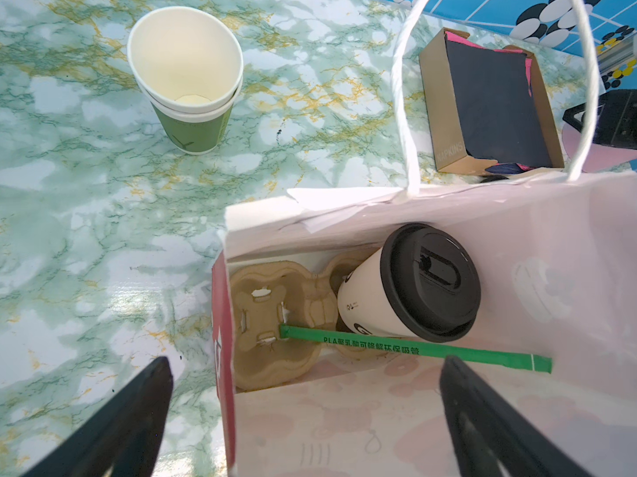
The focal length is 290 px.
Query: Advance the TCP 300 millimetres along its approach direction: would it remain short of the black lid @ (x=428, y=271)? Return a boolean.
Result: false
Query: In the direction the gripper is pointing, how far off is the green straw @ (x=518, y=360)?
Result: 73 millimetres
Query: If the end effector should aim straight at the white paper cup @ (x=182, y=49), what in-plane move is needed?
Result: left: 109 millimetres; up: 86 millimetres
Query: Distance, please: fingertips to the cardboard box @ (x=454, y=160).
Result: 435 millimetres
